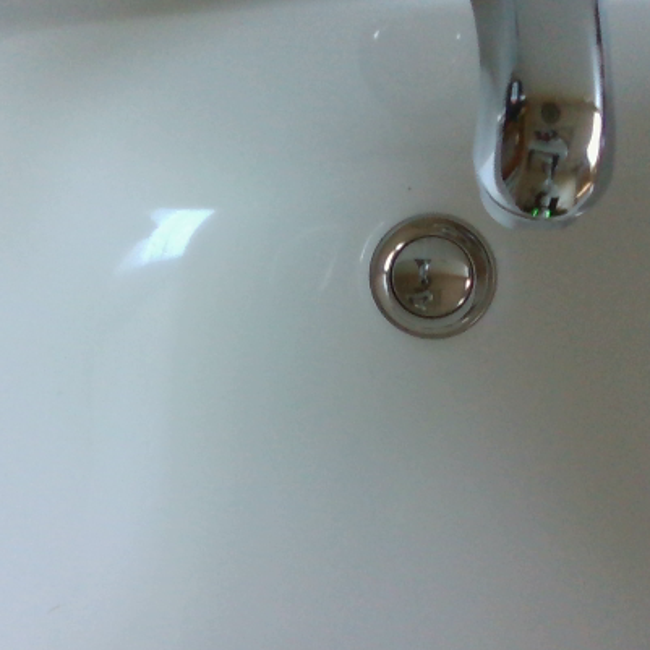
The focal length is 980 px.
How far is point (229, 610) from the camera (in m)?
0.435
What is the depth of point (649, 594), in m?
0.424
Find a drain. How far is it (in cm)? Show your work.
Position in the image: (431, 269)
Endpoints: (370, 277), (495, 277)
Apparent size = 495 - 370 = 125 px
Real size: about 5.5 cm
Distance = focal length * real size / apparent size = 980 * 5.5 / 125 = 43.1 cm
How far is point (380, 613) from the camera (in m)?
0.432
